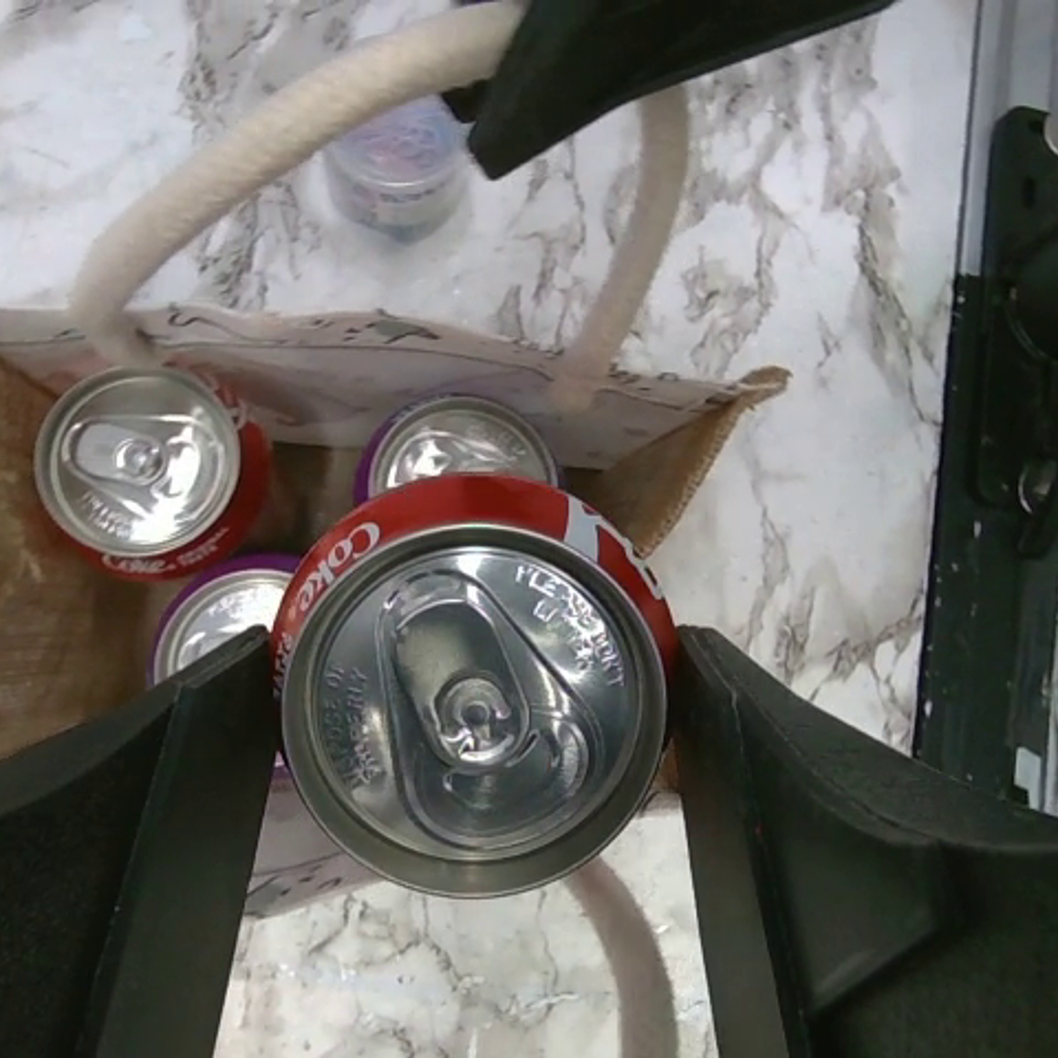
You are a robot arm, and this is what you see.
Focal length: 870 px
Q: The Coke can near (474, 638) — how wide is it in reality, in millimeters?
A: Looks like 54 millimeters.
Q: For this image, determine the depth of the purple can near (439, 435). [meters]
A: Estimated at 0.252 meters.
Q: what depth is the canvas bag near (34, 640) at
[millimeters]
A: It's roughly 241 millimeters from the lens.
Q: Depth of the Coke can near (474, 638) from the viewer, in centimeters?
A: 11.9 centimeters.
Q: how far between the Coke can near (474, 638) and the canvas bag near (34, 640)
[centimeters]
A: Around 17.9 centimeters.
